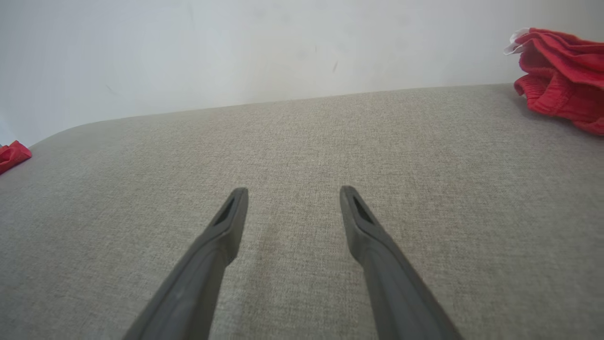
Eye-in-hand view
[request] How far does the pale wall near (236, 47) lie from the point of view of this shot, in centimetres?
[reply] 43.1 centimetres.
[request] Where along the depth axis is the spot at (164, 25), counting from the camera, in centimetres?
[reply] 43.1 centimetres.
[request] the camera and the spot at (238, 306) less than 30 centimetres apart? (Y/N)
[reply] Y.
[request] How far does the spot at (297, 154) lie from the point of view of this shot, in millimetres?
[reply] 186 millimetres.
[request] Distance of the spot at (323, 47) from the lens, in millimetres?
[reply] 404 millimetres.
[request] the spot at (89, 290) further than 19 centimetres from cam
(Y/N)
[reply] N.
